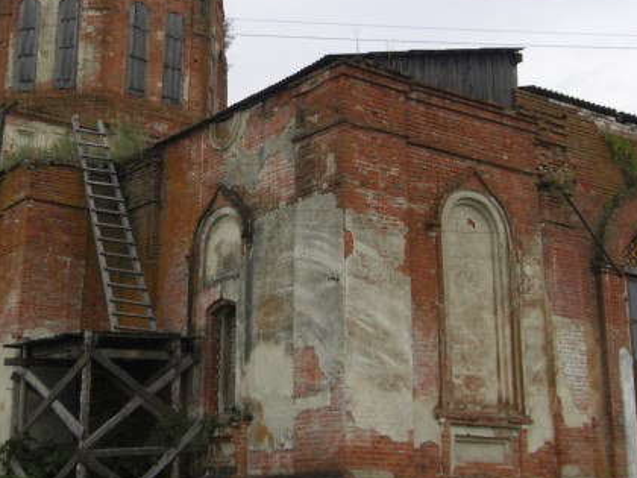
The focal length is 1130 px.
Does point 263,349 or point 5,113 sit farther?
point 5,113

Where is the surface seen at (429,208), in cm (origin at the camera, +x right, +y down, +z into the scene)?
(126, -35, 1289)

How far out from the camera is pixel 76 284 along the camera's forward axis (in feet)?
50.4

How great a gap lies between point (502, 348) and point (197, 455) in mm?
3723

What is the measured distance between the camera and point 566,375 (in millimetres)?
13765

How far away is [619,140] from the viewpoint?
1541cm

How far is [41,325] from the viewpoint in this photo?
14915 millimetres

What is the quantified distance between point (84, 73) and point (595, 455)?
1058cm

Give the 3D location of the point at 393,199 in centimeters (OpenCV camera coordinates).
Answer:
(82, -44, 1242)

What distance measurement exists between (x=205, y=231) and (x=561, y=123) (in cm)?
482

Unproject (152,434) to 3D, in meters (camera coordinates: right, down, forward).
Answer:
(-1.93, 2.26, 13.21)

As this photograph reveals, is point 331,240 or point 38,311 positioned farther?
point 38,311

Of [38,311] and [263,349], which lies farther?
[38,311]

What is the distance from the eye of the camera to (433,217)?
12.8 meters

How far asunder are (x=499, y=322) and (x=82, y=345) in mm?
4822

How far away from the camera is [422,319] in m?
12.5

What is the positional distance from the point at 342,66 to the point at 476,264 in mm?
2897

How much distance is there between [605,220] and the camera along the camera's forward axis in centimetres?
1486

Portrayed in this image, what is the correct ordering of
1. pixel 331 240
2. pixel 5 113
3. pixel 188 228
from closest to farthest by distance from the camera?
pixel 331 240 < pixel 188 228 < pixel 5 113

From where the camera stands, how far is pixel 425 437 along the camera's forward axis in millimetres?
12122

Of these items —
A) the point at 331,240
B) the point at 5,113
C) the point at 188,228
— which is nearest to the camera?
the point at 331,240

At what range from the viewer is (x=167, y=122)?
19577 millimetres

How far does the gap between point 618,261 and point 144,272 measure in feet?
20.3
